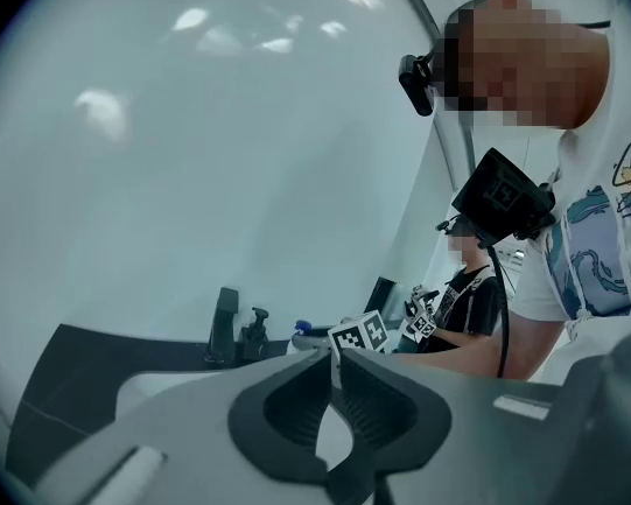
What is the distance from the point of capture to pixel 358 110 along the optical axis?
500 mm

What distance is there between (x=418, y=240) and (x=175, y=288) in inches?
74.89

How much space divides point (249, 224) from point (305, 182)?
0.189m

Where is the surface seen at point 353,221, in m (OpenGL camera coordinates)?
(0.140, 0.117, -0.630)

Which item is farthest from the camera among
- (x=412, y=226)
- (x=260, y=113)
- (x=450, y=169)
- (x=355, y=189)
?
(x=450, y=169)

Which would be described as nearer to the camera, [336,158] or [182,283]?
[182,283]

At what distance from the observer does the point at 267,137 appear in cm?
38.1

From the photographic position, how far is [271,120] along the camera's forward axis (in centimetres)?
37.1

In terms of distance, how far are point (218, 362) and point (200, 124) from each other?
528 mm

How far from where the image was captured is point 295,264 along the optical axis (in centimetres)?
52.6

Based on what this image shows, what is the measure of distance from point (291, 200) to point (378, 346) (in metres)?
0.402

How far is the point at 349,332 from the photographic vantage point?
26.5 centimetres

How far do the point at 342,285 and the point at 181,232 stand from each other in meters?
0.555

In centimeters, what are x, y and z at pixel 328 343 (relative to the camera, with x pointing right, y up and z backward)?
(2.1, -17.0, -30.3)

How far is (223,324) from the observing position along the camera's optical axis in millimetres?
338

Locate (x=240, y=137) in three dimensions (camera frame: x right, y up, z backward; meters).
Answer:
(-0.170, 0.257, -0.347)

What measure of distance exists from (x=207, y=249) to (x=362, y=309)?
0.729m

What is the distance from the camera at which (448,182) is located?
1861mm

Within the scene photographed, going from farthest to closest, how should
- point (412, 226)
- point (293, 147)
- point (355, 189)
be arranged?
point (412, 226), point (355, 189), point (293, 147)

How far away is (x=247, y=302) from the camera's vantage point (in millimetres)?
462

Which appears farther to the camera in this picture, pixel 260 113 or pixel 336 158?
pixel 336 158

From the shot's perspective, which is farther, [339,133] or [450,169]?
[450,169]

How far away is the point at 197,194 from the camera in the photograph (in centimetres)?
33.3
